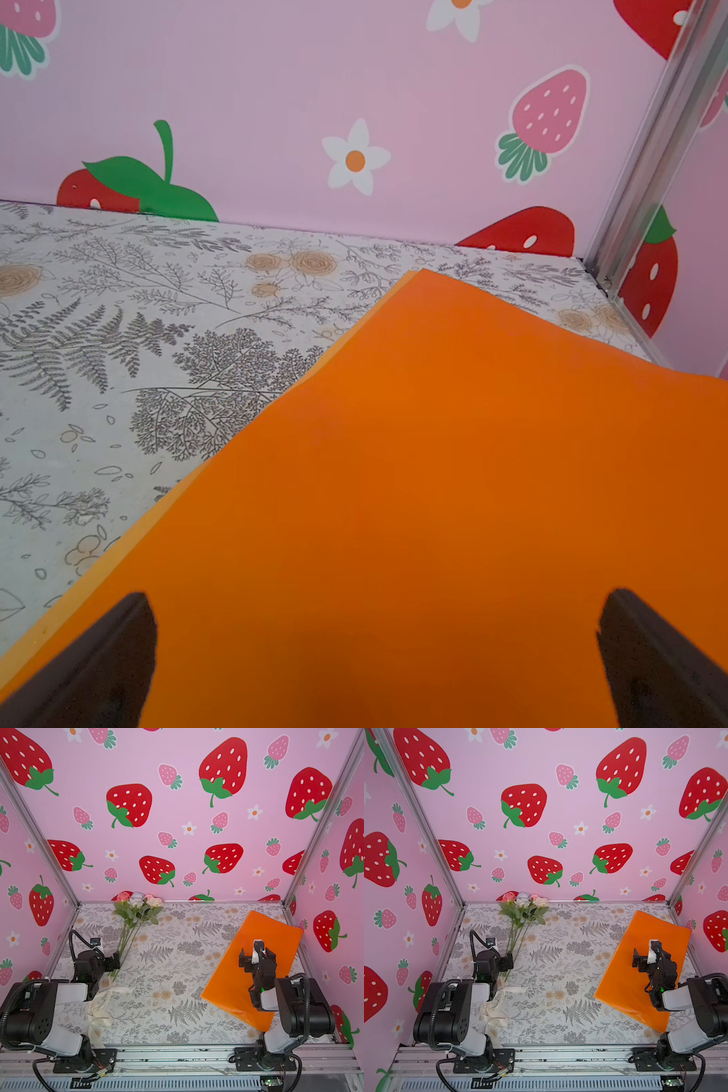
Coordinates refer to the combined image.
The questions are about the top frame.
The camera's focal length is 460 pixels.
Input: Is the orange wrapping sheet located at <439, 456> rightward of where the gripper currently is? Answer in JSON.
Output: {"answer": true}
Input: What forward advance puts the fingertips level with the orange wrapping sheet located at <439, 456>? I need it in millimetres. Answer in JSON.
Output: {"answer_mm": 119}
